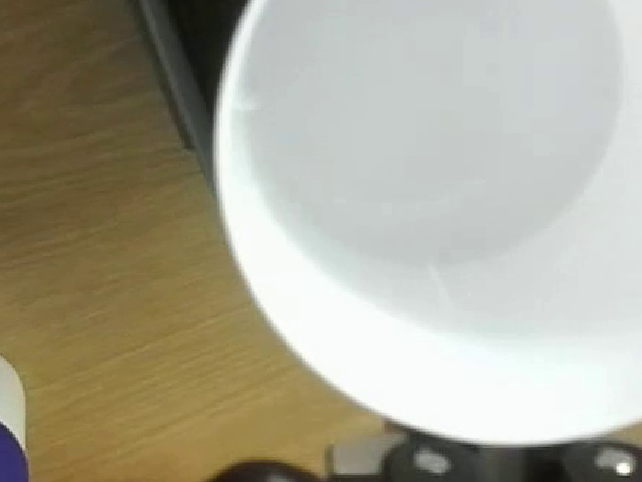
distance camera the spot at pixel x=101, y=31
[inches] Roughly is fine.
About 18 in.
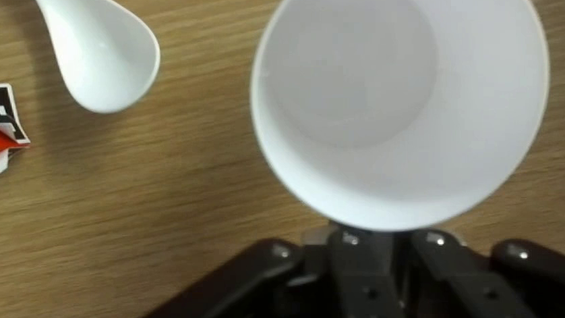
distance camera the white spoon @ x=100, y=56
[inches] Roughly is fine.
About 8 in.
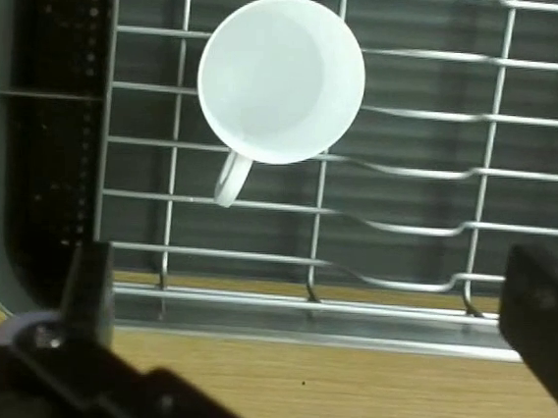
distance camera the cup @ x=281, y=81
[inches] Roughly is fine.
About 13 in.
